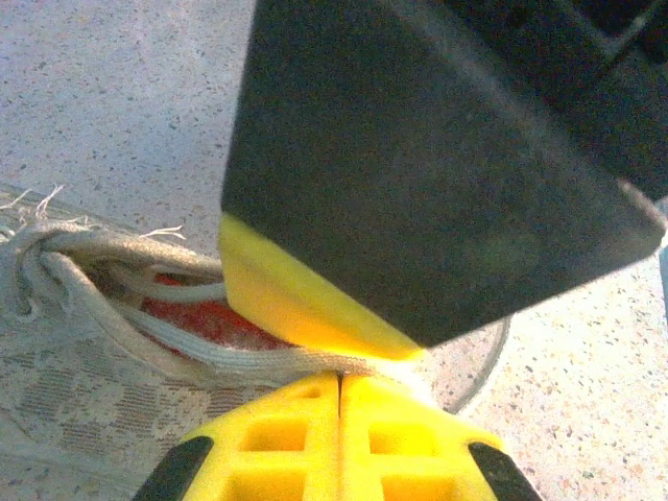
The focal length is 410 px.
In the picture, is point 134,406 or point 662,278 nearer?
point 134,406

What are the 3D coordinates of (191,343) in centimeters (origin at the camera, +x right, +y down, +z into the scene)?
(-3.6, 2.4, 10.3)

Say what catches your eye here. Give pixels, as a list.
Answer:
- long thin pale laces (188,349)

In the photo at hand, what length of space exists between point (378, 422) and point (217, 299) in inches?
2.47

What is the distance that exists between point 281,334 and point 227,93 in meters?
0.242

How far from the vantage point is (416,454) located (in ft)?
0.236

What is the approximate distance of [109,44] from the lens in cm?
28.5

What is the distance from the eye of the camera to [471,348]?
8.00 inches

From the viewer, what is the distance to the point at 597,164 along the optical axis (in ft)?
0.156

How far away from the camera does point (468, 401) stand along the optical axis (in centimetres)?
18.6

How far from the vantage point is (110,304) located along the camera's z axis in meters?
0.102

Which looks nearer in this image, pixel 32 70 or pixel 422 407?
pixel 422 407

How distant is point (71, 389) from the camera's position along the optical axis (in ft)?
0.349

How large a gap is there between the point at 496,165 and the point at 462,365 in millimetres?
170

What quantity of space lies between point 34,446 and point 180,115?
208 millimetres

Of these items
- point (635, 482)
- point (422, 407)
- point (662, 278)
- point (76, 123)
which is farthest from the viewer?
point (662, 278)

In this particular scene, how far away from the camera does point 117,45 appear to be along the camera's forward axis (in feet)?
0.940

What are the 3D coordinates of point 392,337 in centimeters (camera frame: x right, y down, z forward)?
(1.0, 1.5, 6.9)
